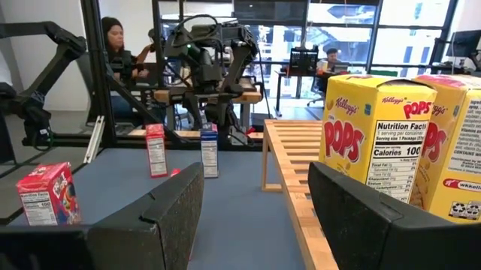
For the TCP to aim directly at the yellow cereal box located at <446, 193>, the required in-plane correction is 13 cm to the right and 4 cm down.
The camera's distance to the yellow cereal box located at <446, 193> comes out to 17 cm.
